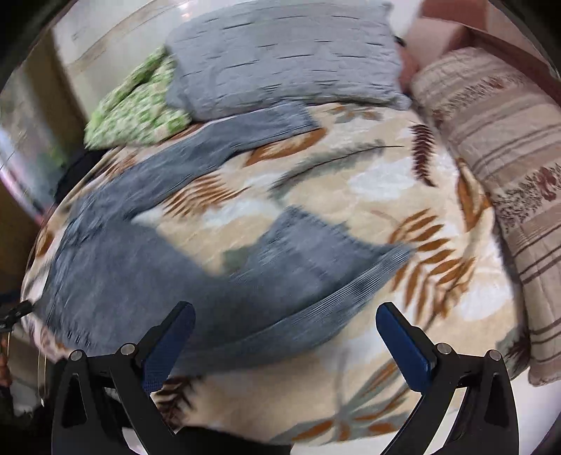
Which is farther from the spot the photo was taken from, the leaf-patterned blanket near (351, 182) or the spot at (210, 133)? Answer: spot at (210, 133)
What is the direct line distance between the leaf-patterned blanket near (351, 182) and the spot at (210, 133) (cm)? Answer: 29.8
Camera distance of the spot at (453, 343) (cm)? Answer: 14.7
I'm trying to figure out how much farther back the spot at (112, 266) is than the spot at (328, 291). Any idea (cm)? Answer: 3.5
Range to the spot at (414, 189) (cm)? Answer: 26.8
